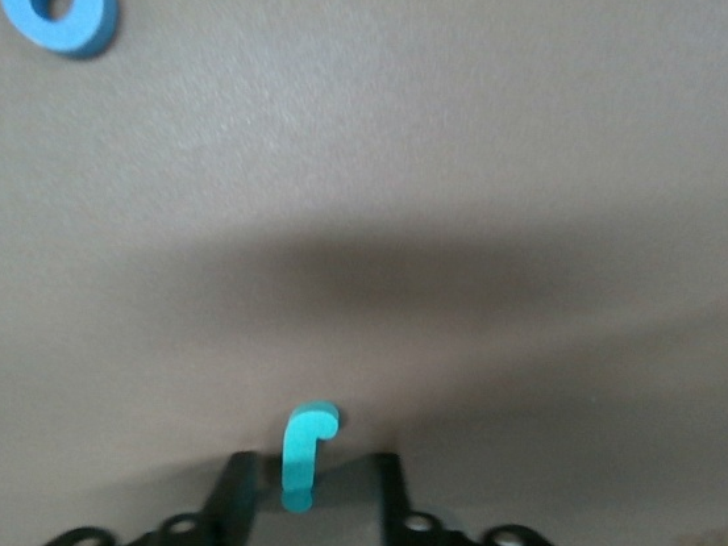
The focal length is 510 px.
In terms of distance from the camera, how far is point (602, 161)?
14.3cm

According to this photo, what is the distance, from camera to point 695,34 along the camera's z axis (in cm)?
13.9

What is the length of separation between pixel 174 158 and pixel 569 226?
0.366 feet

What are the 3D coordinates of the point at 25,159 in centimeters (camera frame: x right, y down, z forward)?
(-9.4, -3.1, 13.8)

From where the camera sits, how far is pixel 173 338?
0.483 ft

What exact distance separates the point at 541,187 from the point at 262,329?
0.09 metres

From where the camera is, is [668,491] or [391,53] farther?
[668,491]

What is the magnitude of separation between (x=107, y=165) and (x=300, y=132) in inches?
2.14

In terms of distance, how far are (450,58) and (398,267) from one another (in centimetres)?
5.8

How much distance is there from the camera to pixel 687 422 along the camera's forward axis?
15.6cm

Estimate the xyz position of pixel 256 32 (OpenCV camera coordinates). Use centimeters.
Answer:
(-2.8, -6.3, 13.5)

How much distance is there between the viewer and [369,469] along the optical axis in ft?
0.51

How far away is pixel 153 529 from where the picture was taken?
0.16 metres

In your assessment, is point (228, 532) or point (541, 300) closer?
point (228, 532)

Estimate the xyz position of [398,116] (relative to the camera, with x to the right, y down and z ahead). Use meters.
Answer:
(0.009, -0.042, 0.139)

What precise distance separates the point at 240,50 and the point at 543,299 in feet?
0.36

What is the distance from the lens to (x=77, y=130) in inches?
5.40

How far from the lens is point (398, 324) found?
14.9 cm

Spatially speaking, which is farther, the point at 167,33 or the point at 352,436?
the point at 352,436

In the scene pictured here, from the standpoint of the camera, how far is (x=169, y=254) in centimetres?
14.3

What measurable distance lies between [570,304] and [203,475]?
122 mm
